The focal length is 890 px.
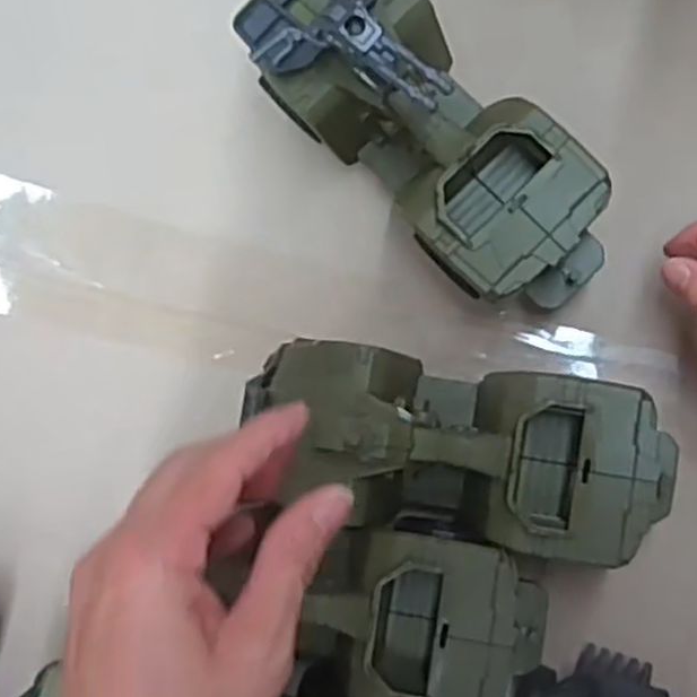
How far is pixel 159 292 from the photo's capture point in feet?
1.609

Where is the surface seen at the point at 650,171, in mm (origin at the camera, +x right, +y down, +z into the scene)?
(158, -93, 452)

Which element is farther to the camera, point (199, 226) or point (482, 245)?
point (199, 226)

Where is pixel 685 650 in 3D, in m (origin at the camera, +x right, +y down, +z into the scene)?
(0.162, 0.146, 0.423)

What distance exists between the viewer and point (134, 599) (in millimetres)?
253

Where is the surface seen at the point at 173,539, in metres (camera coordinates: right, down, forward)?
(-0.050, 0.055, 0.261)

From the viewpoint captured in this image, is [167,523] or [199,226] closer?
[167,523]

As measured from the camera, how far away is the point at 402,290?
1.508 feet

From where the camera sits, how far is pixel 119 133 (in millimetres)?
519

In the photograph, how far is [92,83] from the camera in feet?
1.756

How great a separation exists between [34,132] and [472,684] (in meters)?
0.390

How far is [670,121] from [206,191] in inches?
9.97

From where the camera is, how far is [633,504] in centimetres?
37.1

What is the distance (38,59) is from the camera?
546mm

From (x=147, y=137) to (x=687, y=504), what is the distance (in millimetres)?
356

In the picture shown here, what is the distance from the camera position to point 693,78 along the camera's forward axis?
1.480 ft

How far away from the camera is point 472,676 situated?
37.7cm

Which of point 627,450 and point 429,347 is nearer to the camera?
point 627,450

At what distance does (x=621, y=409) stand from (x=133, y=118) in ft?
1.062

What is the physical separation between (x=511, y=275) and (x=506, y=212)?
29 mm

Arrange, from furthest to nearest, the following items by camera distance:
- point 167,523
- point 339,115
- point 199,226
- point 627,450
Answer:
1. point 199,226
2. point 339,115
3. point 627,450
4. point 167,523

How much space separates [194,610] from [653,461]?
20.7 centimetres

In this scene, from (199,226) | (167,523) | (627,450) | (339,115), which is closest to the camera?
(167,523)
